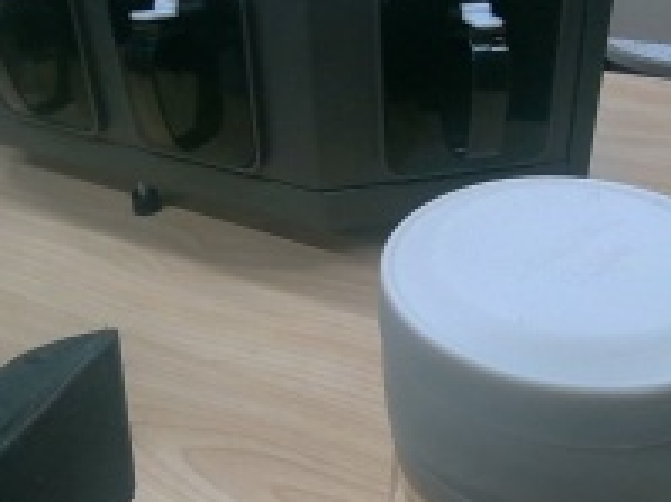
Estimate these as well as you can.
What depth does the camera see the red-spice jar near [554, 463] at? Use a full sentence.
The red-spice jar near [554, 463] lies at roughly 9.8 cm from the camera.
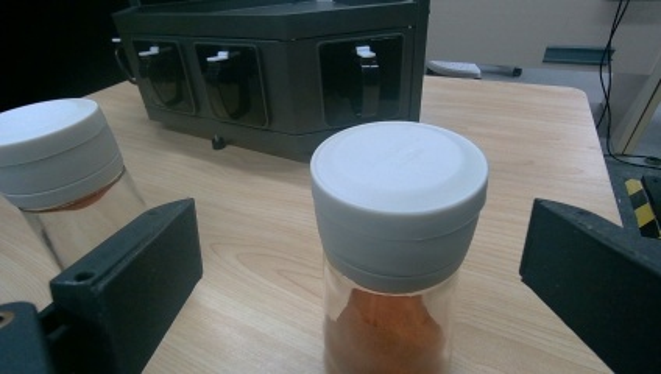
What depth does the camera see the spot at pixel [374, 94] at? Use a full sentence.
The spot at pixel [374, 94] lies at roughly 34.1 cm from the camera.
